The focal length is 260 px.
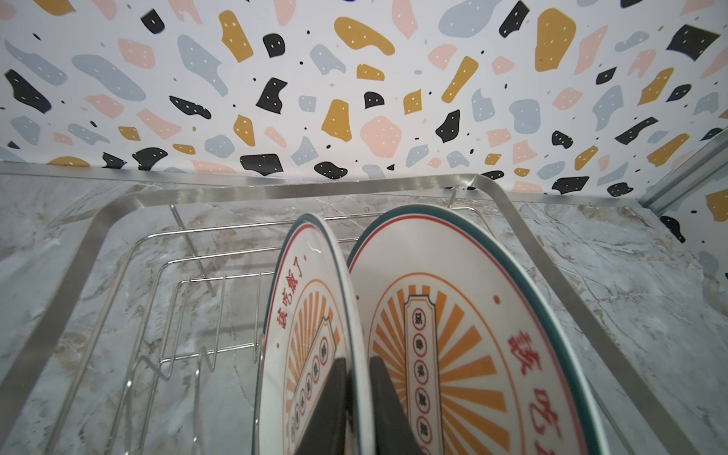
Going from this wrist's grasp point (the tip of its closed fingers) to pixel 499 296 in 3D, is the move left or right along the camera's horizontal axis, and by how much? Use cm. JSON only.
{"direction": "right", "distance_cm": 5.5}

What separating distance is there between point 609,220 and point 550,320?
455 mm

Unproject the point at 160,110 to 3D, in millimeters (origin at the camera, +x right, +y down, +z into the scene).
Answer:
(-242, -132, 312)

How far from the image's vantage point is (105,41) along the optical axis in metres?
0.258

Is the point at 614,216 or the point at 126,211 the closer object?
the point at 126,211

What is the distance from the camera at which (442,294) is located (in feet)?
0.423

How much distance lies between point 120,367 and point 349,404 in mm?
246

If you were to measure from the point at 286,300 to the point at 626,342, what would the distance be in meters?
0.359

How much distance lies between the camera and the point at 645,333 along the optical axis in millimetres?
284

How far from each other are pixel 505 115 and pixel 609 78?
0.117 meters

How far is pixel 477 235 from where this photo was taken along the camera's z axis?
0.104 meters

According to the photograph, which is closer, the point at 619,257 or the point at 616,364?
the point at 616,364

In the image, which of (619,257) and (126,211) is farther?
(619,257)

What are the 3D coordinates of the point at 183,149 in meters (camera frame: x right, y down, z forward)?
(-0.242, -0.098, 0.353)

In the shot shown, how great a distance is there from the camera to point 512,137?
364 millimetres

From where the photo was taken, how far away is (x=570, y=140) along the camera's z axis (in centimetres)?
37.1

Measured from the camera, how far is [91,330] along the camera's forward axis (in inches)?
8.81

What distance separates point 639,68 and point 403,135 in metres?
0.283

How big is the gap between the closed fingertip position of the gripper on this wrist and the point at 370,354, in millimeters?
93

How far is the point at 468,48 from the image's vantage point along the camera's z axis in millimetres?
280

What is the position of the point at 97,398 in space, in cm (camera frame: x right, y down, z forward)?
(-20.2, 12.5, 19.7)

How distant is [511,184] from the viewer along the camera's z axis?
0.427 metres

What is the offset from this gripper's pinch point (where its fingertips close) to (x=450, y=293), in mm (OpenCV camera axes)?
(46, -20, 30)

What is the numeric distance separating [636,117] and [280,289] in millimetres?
501

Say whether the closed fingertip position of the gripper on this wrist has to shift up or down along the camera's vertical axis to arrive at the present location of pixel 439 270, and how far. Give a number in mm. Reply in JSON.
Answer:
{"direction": "up", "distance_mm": 29}

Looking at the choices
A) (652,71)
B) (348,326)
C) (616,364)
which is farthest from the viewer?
(652,71)

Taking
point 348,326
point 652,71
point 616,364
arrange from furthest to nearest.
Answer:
point 652,71, point 616,364, point 348,326
